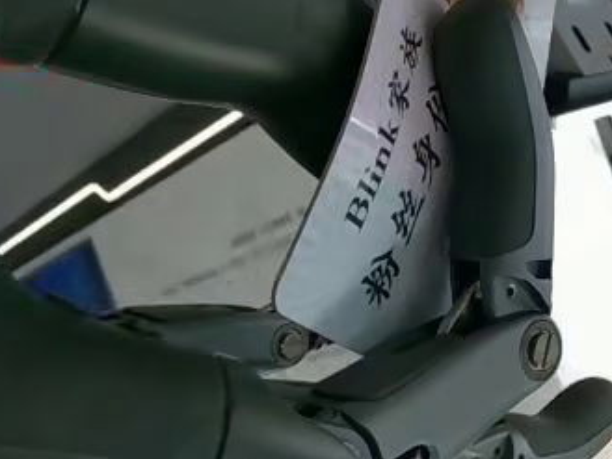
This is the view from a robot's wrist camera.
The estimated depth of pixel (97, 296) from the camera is 5.40 m.
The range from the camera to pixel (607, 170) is 3.54 m.
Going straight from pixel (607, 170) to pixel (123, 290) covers 3.03 m.
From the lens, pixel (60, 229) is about 5.84 m away.
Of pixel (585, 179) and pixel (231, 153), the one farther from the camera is pixel (231, 153).
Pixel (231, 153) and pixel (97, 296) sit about 1.69 m from each other.
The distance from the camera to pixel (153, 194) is 4.83 m.
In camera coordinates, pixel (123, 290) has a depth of 5.20 m.
